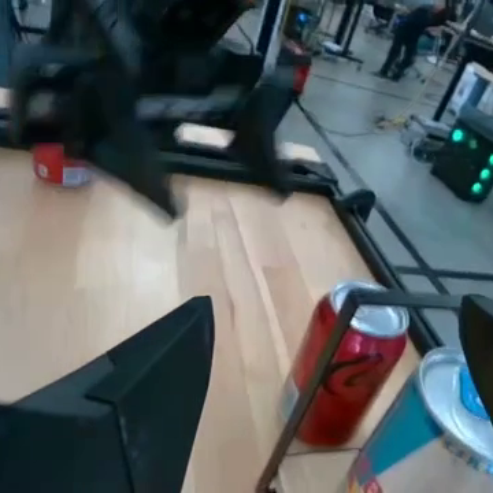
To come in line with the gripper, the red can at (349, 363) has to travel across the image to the left.
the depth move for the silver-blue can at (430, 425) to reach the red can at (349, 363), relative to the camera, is farther
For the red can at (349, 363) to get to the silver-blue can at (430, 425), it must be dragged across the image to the right.
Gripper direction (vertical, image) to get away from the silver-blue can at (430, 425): up.
